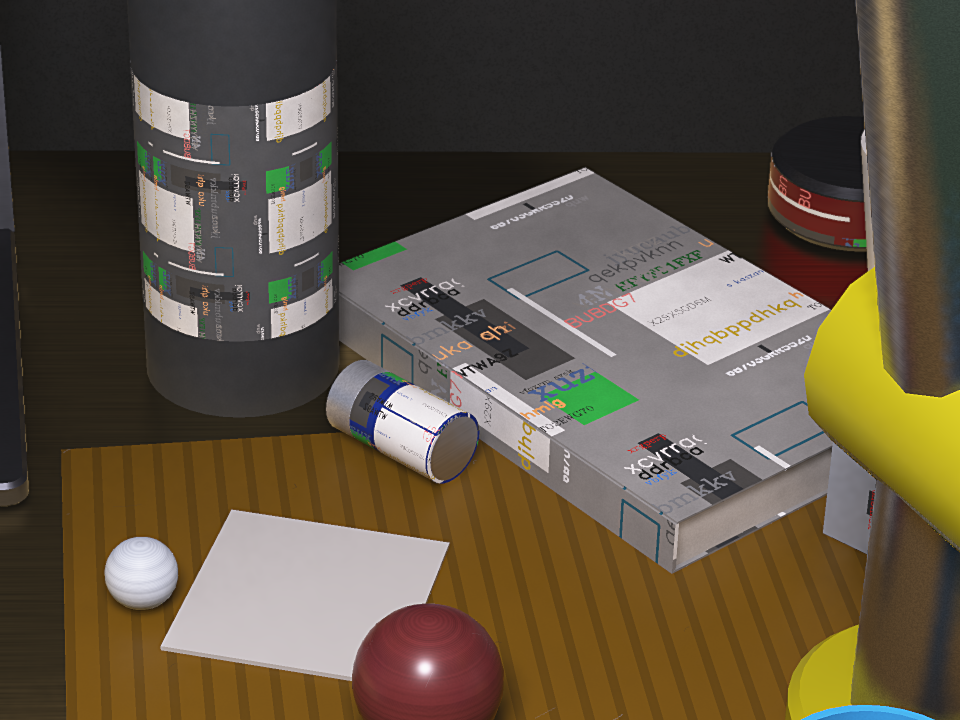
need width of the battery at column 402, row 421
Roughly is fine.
About 32 mm.
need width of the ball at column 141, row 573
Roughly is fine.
It's about 28 mm across.
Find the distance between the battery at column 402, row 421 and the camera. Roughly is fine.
Somewhere near 1162 mm.
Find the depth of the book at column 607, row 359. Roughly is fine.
Somewhere near 1210 mm.
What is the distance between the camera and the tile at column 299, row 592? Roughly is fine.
It's roughly 1103 mm from the lens.
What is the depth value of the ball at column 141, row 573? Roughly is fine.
Somewhere near 1076 mm.
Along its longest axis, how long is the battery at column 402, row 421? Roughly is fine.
Around 69 mm long.
